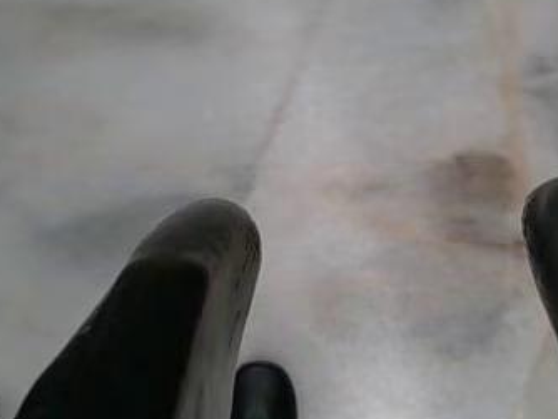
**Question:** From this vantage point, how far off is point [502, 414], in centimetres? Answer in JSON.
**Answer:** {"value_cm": 62.5}

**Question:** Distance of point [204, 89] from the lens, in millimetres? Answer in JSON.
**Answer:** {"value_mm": 671}

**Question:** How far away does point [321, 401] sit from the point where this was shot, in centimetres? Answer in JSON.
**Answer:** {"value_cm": 63.9}

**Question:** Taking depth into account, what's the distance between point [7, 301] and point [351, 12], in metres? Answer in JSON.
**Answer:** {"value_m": 0.437}

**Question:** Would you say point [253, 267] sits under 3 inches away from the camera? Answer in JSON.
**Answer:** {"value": false}

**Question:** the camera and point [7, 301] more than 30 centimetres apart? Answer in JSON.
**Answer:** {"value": true}

